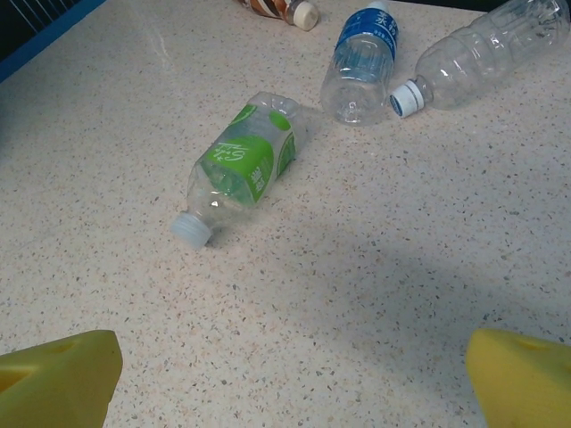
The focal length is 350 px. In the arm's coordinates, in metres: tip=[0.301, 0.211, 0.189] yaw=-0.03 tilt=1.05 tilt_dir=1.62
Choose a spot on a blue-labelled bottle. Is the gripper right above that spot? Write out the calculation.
Blue-labelled bottle: pixel (353, 89)
Spot straight below the gripper: (329, 407)
Offset right in the image ≈ 0.045 m
Offset up in the image ≈ 0.260 m
Image right, in the arm's axes = (cos(yaw), sin(yaw)) = (cos(-0.03), sin(-0.03)) = (1.000, -0.030)
Image up, in the arm's axes = (-sin(yaw), cos(yaw)) = (0.030, 1.000)
Move = offset right × image right + offset up × image up = 0.045 × (1.000, -0.030) + 0.260 × (0.030, 1.000) = (0.053, 0.259) m
New position = tip + move = (0.301, 0.211) + (0.053, 0.259) = (0.354, 0.470) m
Distance to move = √(0.053² + 0.259²) = 0.264 m
Lined up (within 0.02 m)? 0.264 ≥ 0.02, so no
